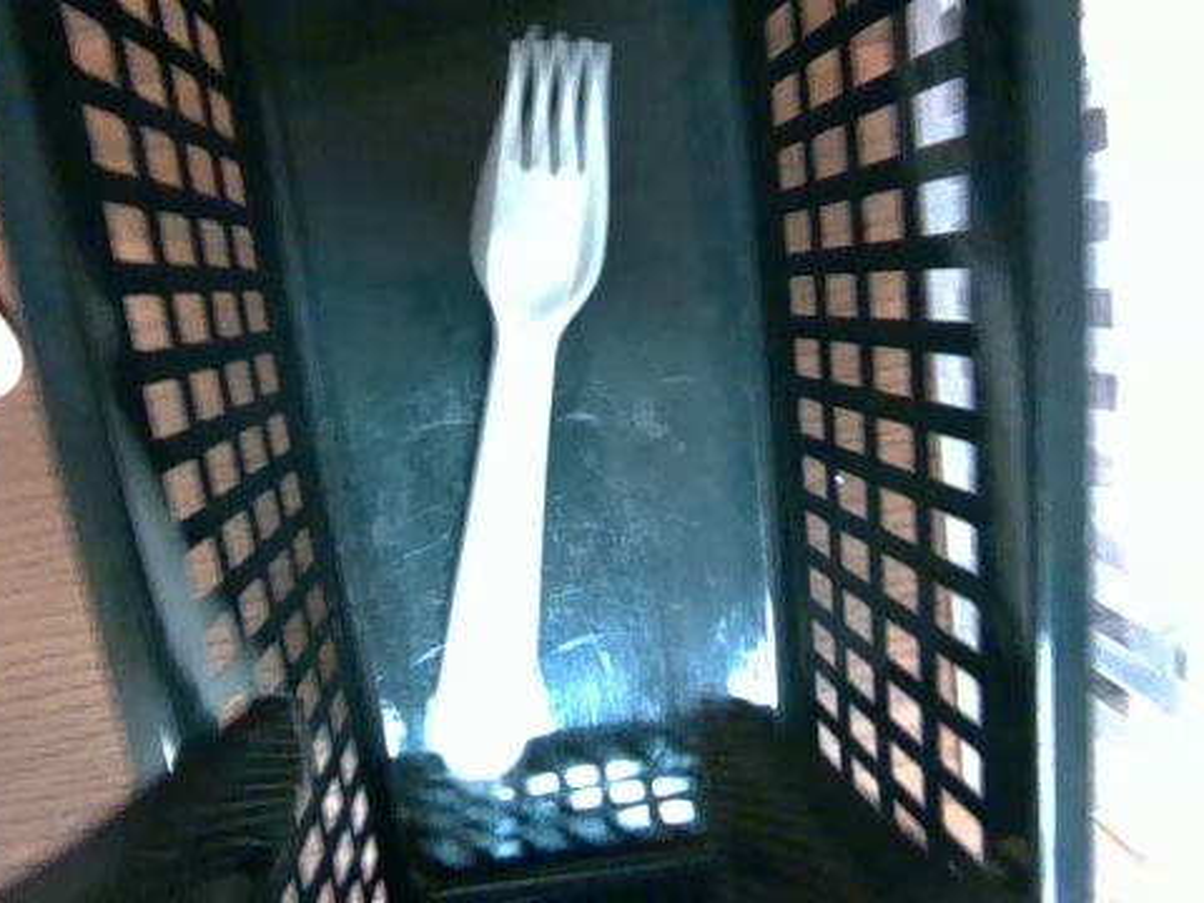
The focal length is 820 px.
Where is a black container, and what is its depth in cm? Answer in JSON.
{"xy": [818, 455], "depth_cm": 16.5}
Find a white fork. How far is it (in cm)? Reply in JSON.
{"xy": [540, 227], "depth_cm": 17.2}
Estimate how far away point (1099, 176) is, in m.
0.18
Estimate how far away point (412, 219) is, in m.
0.17
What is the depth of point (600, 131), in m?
0.17
